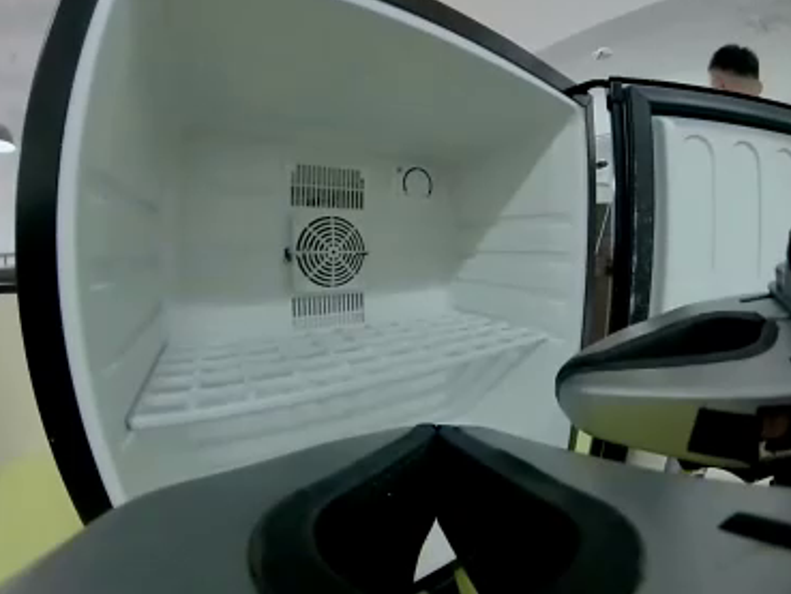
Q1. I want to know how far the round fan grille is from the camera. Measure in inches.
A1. Approx. 14.0 inches.

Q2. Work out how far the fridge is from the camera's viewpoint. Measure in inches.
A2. Approx. 13.4 inches.

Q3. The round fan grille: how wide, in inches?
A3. Approx. 3.1 inches.

